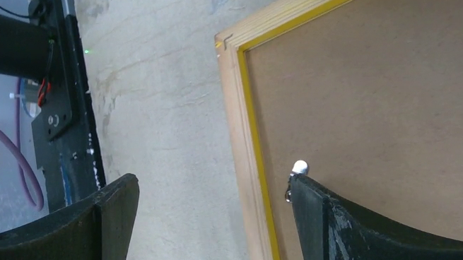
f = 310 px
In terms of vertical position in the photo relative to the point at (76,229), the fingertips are further up.
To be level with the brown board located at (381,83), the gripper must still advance 2.9 cm.
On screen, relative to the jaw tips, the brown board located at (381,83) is higher.
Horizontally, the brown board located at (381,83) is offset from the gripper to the right.
